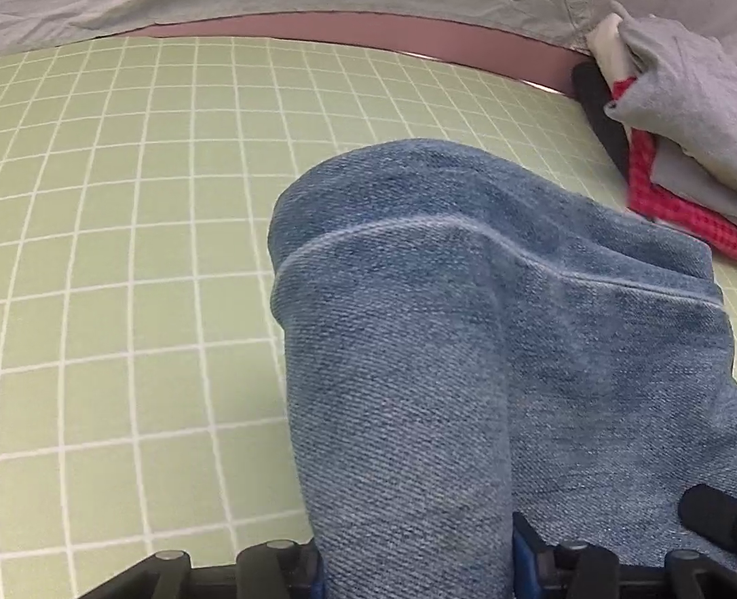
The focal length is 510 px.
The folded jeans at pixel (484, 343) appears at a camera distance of 4.9 in.
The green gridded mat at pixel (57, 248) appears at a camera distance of 10.9 in.
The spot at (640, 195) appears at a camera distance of 20.0 in.
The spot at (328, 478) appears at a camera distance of 4.3 in.
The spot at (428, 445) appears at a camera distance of 4.2 in.
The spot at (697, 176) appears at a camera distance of 19.0 in.
